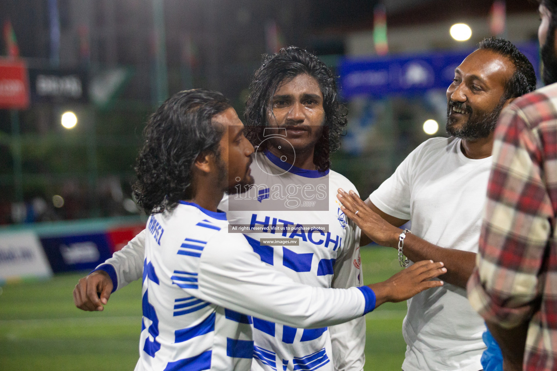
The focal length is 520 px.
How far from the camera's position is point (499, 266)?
47.6 inches

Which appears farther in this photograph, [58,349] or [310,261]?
[58,349]

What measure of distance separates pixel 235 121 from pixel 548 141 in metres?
1.16

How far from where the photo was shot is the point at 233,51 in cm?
3519

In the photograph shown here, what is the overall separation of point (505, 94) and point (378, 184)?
11.6 metres

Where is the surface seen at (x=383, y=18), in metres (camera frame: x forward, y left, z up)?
(20.69, -4.19, 6.66)

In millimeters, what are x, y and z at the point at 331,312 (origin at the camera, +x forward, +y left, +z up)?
(1790, -182, -438)

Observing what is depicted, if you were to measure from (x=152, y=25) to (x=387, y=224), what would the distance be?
39721 millimetres

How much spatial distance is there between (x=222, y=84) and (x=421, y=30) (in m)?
10.3

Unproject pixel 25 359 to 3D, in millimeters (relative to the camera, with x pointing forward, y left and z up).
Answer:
(5875, 2855, -1974)

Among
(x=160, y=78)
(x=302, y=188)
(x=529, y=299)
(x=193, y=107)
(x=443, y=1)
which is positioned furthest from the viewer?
(x=443, y=1)

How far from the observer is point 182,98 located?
6.60 ft

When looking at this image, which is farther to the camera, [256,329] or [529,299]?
[256,329]

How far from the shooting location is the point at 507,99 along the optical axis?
2.27m

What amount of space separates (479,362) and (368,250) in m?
11.0

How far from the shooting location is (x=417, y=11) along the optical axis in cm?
2639

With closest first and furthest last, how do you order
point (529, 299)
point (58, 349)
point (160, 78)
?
point (529, 299)
point (58, 349)
point (160, 78)

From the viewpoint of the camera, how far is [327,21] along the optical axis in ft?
92.6

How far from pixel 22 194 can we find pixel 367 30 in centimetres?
1900

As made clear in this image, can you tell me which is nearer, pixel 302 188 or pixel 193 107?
pixel 193 107

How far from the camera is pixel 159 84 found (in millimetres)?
13562

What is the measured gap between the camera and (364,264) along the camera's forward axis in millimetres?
10758

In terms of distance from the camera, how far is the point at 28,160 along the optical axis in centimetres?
2712
